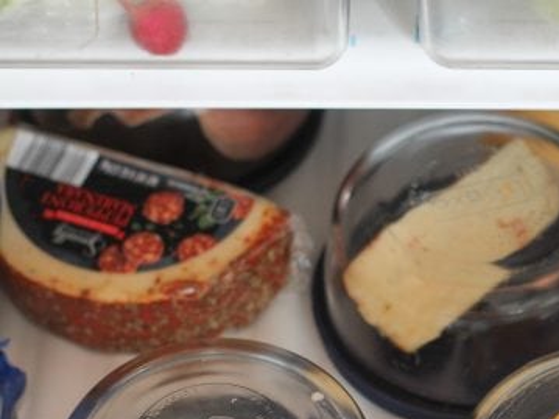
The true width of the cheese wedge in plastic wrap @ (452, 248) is 42mm.
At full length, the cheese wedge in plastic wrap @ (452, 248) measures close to 90mm.
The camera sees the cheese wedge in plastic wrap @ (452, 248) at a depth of 767mm.
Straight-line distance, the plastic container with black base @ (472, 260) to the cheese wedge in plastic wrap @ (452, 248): 10mm.
